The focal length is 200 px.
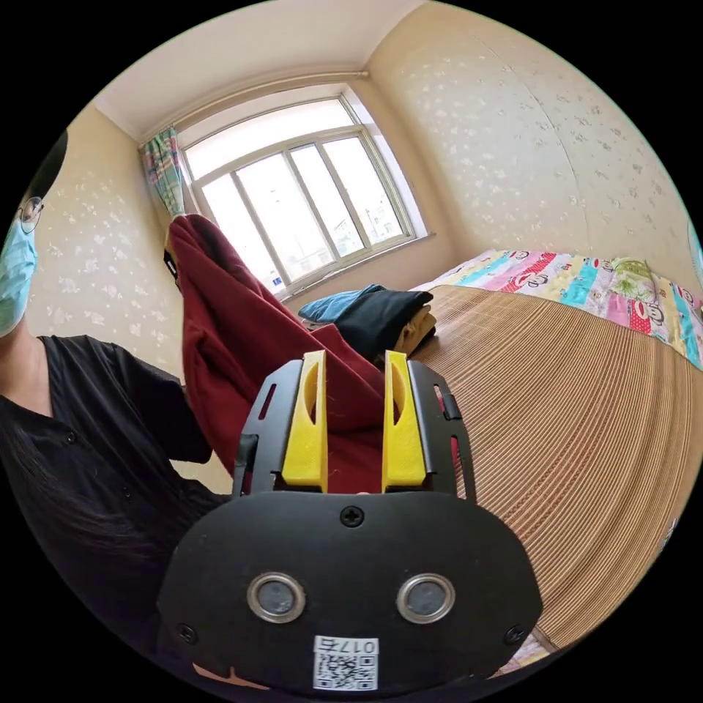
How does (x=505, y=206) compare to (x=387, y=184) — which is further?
(x=387, y=184)

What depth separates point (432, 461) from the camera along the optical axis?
0.063 m

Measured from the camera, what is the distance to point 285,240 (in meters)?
1.713

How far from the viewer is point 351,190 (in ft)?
5.545

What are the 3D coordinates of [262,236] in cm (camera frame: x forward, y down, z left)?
(162.8, -116.6, 85.8)

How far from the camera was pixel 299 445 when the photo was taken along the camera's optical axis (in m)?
0.069

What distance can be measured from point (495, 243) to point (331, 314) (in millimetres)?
1675

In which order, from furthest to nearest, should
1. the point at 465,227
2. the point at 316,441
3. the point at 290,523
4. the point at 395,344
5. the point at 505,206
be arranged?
the point at 465,227 > the point at 505,206 > the point at 395,344 > the point at 316,441 > the point at 290,523

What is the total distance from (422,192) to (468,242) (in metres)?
0.684

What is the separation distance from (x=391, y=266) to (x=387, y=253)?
132mm

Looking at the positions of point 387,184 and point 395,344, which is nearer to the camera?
point 395,344

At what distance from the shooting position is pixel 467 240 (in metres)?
1.646

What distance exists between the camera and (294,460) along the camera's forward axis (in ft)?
0.211

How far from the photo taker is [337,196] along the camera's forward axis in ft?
5.517

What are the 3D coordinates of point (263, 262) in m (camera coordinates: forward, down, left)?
(1.730, -0.927, 0.854)

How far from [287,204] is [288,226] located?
23.8 cm

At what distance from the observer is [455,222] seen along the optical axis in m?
1.651

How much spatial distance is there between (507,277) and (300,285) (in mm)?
1680

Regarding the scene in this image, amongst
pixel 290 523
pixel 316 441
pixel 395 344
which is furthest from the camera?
pixel 395 344

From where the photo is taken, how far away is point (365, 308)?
32.92 inches

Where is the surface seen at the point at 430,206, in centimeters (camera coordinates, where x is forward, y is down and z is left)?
(165.7, -154.9, -79.1)

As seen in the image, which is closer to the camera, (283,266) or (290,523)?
(290,523)

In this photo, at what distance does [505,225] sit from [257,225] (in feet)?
7.268
